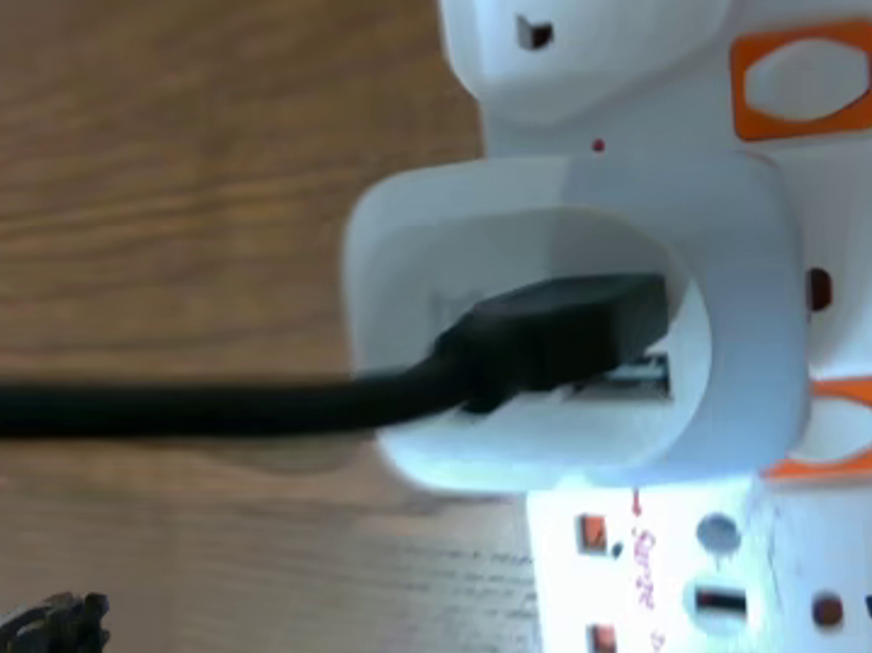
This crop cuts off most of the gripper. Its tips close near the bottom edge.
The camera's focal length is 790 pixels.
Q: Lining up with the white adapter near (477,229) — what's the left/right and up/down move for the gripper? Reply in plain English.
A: 2 mm right and 41 mm up, then it's aligned.
